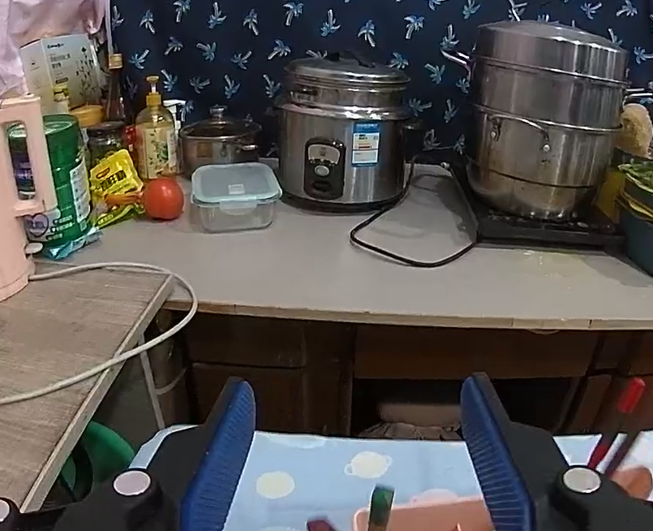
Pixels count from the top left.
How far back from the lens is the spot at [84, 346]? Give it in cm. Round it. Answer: around 49 cm
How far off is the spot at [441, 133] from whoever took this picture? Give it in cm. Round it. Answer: around 114 cm
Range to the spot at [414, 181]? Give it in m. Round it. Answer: around 1.09 m
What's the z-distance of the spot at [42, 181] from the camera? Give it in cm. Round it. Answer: around 57 cm
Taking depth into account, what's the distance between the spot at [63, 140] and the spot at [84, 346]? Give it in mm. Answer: around 346 mm
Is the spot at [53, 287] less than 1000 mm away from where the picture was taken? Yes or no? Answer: yes
